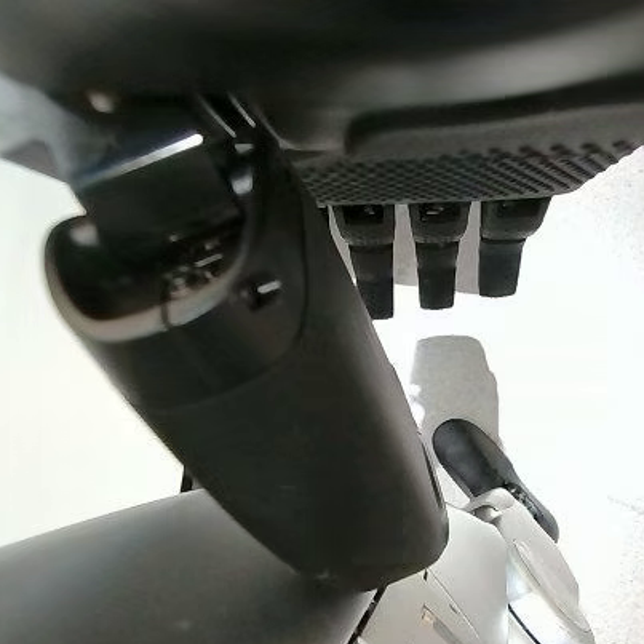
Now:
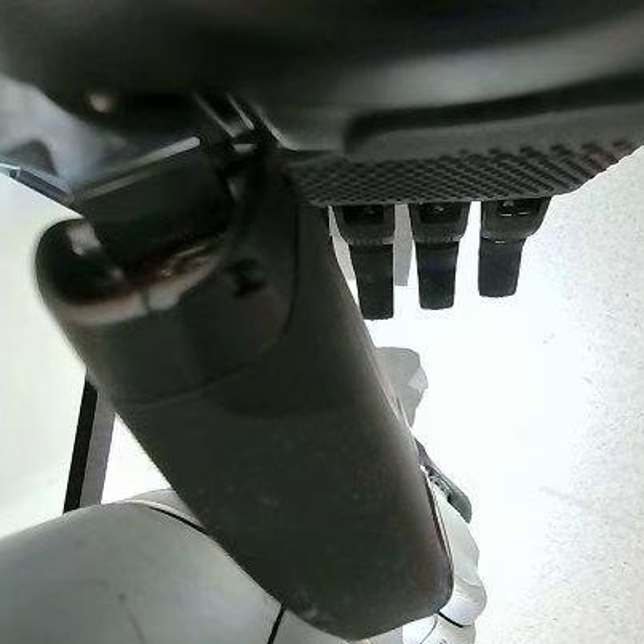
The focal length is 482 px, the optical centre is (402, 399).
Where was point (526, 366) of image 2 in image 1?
[627, 383]
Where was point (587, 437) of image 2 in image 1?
out of view
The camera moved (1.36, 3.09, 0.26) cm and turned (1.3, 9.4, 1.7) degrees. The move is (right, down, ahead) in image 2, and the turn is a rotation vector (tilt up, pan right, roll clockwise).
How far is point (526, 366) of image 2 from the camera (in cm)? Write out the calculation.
In image 1: (627, 383)
Lens distortion: small
Without the rotation = (627, 383) rotated by (-1.3, -9.4, -1.7) degrees = (536, 389)
Parallax in y = 389 - 366 = 23 px
Pixels from centre = 389 - 399 = -10 px
Depth = (focal length * move down - pixels from centre * move ahead) / parallax = (482 * 3.09 - (-10) * 0.26) / 23 = (1489.38 - (-2.6)) / 23 = 1491.98 / 23 = 64.9 cm
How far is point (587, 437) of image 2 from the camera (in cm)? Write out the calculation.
In image 1: out of view, so can't triangulate
Estimated depth: about 63.4 cm
